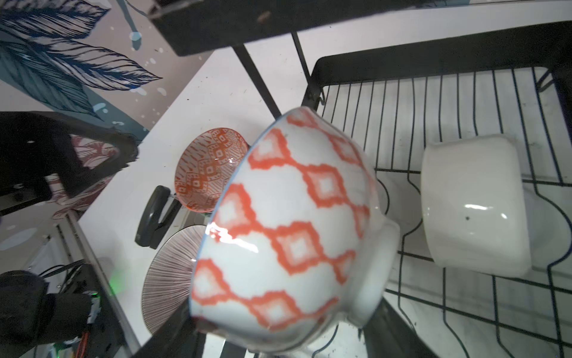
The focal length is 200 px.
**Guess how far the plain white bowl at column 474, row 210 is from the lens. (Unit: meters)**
0.135 meters

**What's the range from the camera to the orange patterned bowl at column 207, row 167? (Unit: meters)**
0.323 meters

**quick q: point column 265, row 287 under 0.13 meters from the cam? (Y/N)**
Y

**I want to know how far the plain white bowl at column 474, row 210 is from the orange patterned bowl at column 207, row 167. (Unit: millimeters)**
316 millimeters

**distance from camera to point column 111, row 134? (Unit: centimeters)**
15.4 centimeters

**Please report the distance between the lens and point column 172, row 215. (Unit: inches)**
14.8 inches

